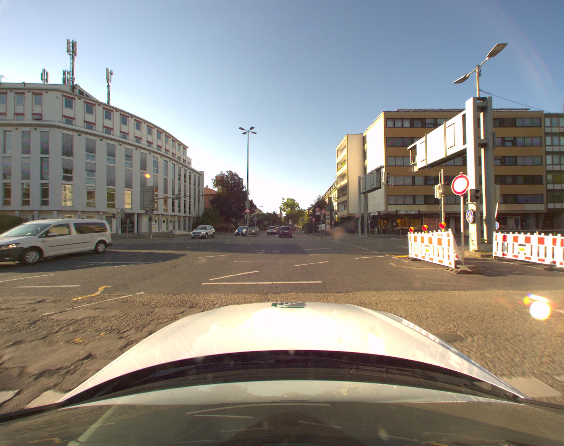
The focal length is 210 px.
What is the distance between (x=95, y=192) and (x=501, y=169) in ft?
202

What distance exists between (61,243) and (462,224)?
4257 centimetres

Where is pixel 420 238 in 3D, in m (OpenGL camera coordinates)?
(5.10, -0.61, -7.98)

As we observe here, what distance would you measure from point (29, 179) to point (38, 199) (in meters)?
2.96

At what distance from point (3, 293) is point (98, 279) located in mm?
1576

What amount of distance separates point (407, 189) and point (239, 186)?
4412cm

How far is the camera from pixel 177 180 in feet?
155

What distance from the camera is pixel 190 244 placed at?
53.3 feet

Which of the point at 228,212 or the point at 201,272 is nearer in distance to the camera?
the point at 201,272

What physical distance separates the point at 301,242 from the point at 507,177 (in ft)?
116

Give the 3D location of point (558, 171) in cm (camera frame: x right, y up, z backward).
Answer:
(4052, 734, -3141)

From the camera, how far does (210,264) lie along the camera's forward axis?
7.55m

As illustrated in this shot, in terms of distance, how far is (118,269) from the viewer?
701 centimetres

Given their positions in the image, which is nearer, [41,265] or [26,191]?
[41,265]

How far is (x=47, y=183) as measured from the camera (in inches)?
1172

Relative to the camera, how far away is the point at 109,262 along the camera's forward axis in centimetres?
832

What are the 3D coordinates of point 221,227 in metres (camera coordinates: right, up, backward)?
(-18.53, -1.64, -60.88)

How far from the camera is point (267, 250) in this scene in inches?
464

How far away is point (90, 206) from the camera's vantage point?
32520mm

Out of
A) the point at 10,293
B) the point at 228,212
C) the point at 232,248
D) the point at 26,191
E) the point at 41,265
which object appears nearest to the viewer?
the point at 10,293

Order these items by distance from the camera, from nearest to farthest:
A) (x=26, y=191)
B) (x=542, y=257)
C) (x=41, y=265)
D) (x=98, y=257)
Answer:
(x=542, y=257) → (x=41, y=265) → (x=98, y=257) → (x=26, y=191)

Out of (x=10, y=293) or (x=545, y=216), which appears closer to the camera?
(x=10, y=293)

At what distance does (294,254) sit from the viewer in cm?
1008
